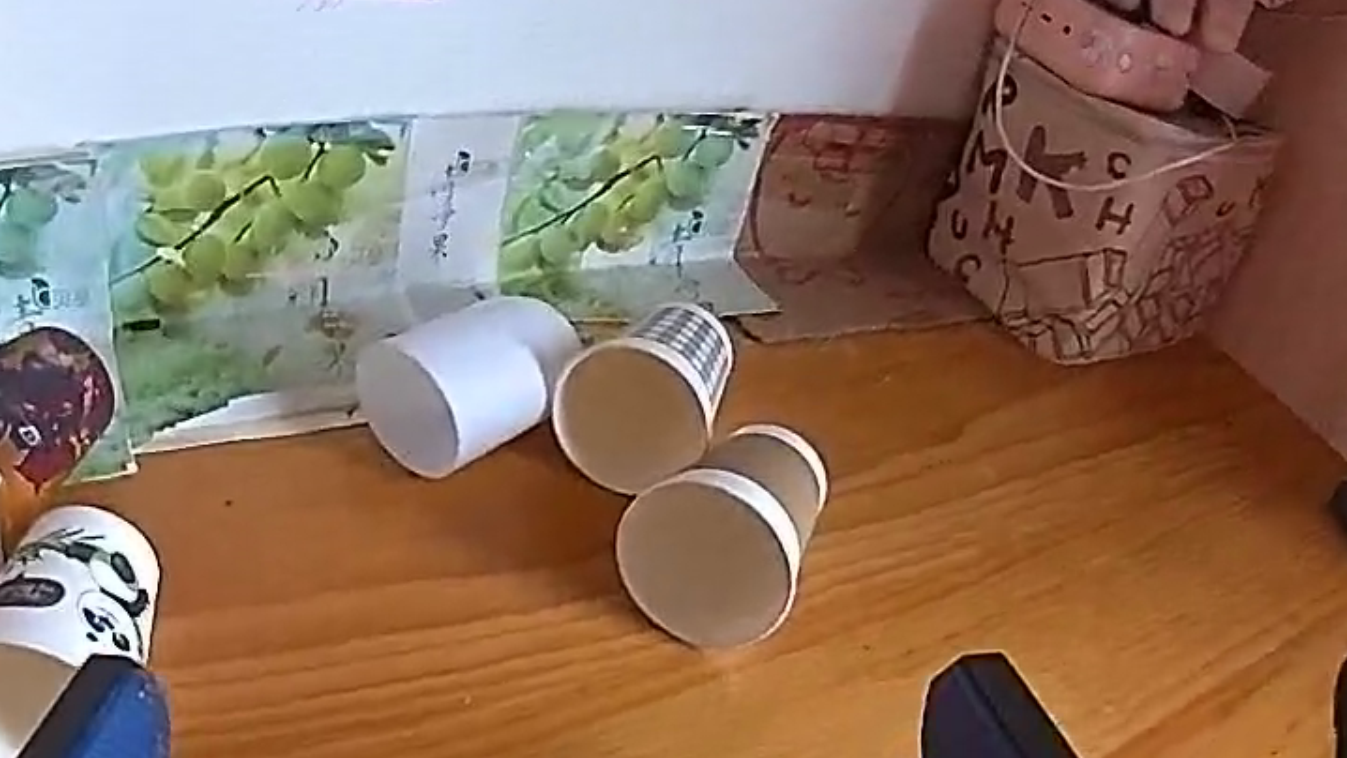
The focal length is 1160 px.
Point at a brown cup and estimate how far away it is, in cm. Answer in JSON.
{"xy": [25, 419], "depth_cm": 40.4}
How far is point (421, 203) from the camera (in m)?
0.593
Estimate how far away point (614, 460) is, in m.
0.516
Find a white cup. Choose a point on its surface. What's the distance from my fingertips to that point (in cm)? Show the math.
Where the fingertips would meet: at (532, 666), depth ≈ 13.1 cm
White cup: at (453, 385), depth ≈ 48.0 cm
Ahead = object depth - fingertip depth = 48.0 - 13.1 = 34.9 cm
Right of the fingertips ≈ -3.3 cm
Down from the fingertips ≈ -2.6 cm
Total distance = √(ahead² + right² + down²) = √(34.9² + (-3.3)² + (-2.6)²) = 35.2 cm
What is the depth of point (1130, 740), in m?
0.433
